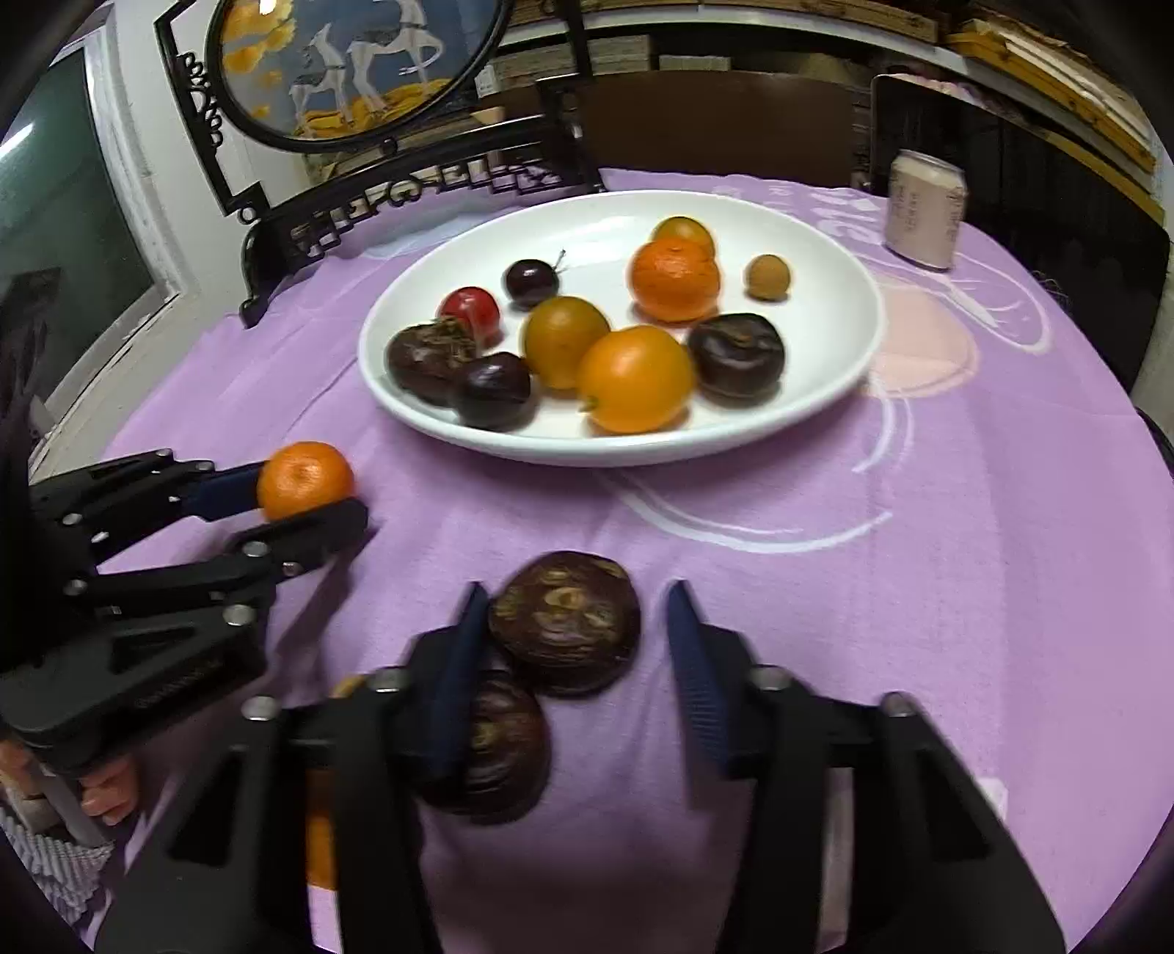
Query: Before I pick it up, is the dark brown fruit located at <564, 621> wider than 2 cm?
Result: Yes
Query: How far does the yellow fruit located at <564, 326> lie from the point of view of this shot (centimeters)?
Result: Estimated at 15.8 cm.
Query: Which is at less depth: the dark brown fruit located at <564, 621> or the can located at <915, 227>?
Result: The closer one is the dark brown fruit.
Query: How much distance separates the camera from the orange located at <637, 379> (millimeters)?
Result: 140 mm, roughly.
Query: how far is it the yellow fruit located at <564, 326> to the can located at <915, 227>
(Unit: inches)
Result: Somewhere around 11.8 in.
